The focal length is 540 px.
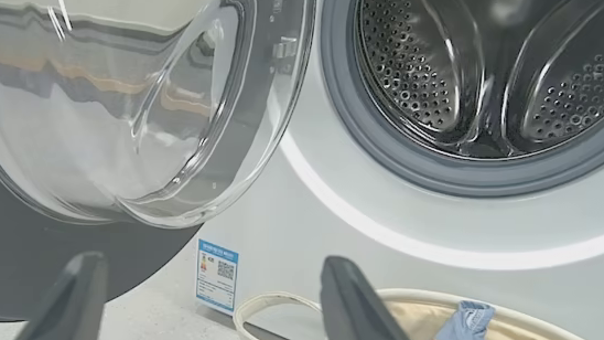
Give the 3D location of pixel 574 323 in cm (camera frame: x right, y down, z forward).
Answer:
(29.4, 16.8, 60.6)

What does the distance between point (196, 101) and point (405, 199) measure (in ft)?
0.997

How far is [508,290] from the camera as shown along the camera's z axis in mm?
622

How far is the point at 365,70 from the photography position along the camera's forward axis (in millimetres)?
635

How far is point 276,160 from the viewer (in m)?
0.678

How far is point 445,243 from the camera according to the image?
0.652 meters

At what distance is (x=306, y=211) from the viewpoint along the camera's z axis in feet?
2.261

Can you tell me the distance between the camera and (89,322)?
8.8 cm

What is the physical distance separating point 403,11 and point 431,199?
0.416m

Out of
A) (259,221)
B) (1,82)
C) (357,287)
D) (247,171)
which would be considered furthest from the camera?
(259,221)

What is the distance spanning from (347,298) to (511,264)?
577 mm

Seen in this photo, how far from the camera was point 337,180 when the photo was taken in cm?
67.8

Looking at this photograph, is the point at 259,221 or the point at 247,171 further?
the point at 259,221

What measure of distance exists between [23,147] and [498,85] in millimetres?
755

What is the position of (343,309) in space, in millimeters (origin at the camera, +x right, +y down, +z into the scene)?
(7, 23, 87)

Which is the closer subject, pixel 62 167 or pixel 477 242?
pixel 62 167

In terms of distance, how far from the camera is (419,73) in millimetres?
960

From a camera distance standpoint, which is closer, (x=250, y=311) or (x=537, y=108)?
(x=250, y=311)

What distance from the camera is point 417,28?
940mm

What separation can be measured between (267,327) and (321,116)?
1.078 feet

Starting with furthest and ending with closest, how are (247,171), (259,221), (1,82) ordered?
(259,221), (247,171), (1,82)

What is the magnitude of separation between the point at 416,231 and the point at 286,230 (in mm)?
165

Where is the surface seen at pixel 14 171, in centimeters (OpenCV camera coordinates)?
(-18.4, 0.1, 32.5)
